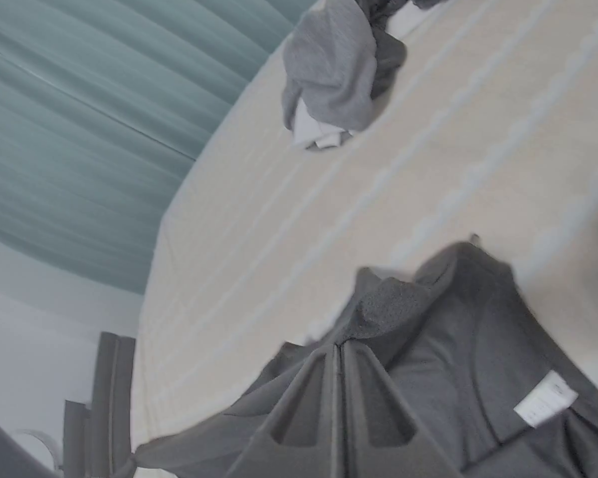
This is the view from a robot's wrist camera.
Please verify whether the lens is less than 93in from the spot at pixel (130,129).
yes
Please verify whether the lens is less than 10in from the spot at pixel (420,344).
yes
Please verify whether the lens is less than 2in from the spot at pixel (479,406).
no
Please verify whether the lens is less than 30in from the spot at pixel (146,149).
no
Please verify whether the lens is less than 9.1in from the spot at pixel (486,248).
yes
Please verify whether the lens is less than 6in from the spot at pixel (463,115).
no
